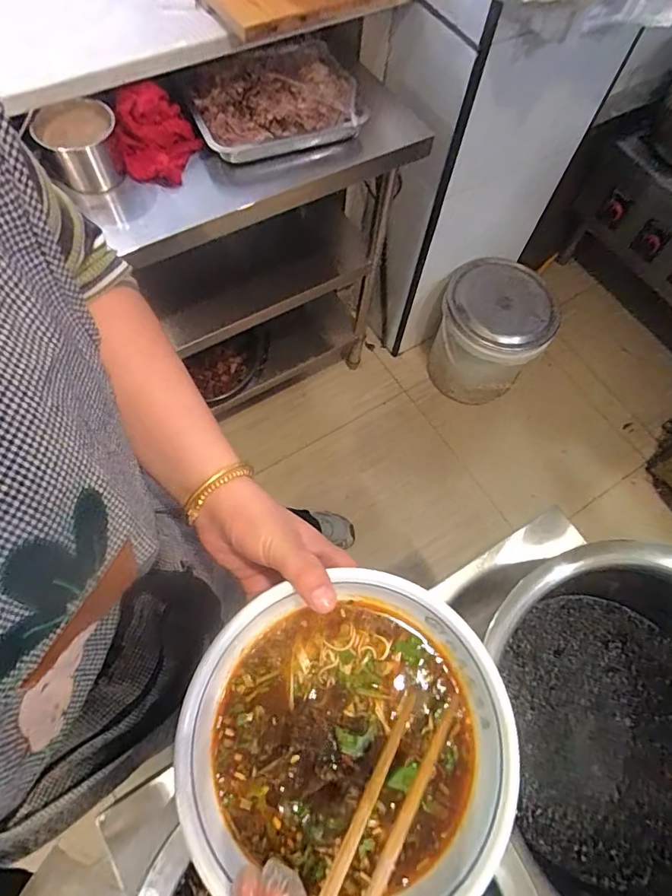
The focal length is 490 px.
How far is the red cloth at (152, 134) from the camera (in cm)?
78.4
